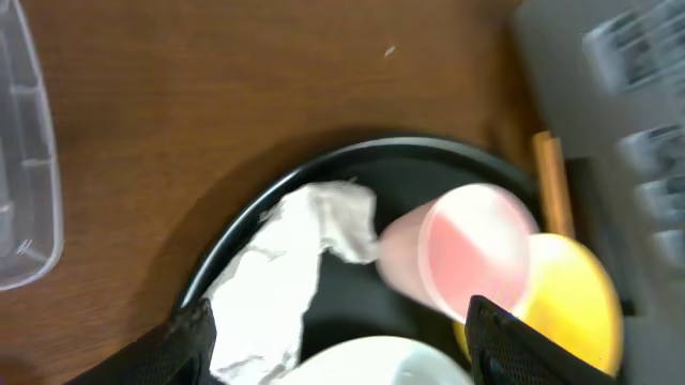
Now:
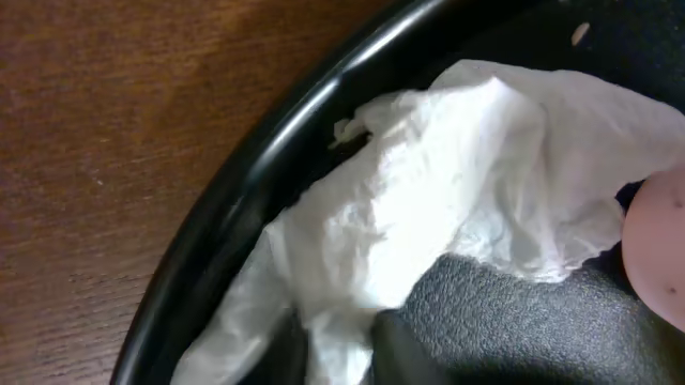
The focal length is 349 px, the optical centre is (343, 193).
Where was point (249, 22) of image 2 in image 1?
[228, 176]
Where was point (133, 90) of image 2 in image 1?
[178, 201]
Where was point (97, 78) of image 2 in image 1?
[164, 196]
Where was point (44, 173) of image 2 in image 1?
[134, 235]
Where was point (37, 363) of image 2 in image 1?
[115, 326]
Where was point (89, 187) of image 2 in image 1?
[153, 241]
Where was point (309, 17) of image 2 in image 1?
[252, 174]
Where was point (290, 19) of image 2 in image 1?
[244, 175]
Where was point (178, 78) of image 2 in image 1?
[197, 196]
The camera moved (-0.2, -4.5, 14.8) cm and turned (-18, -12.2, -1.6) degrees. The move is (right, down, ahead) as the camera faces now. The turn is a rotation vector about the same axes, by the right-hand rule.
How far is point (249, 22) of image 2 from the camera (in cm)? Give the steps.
Same point in image 1: (228, 176)
Lens distortion: small
Without the rotation = (228, 176) rotated by (18, 12.2, 1.6) degrees = (304, 61)
Disparity in x = 304 − 249 = 55 px
Pixels from centre = 304 − 343 = -39 px
Depth = (focal length × move right − pixels from centre × move ahead) / disparity = (349 × (-0.2) − (-39) × 14.8) / 55 = (-69.8 − (-577.2)) / 55 = 507.4 / 55 = 9.2 cm
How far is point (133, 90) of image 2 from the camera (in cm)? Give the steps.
Same point in image 1: (178, 201)
Lens distortion: small
Without the rotation = (178, 201) rotated by (18, 12.2, 1.6) degrees = (259, 88)
Disparity in x = 259 − 133 = 126 px
Pixels from centre = 259 − 343 = -84 px
Depth = (focal length × move right − pixels from centre × move ahead) / disparity = (349 × (-0.2) − (-84) × 14.8) / 126 = (-69.8 − (-1243.2)) / 126 = 1173.4 / 126 = 9.3 cm
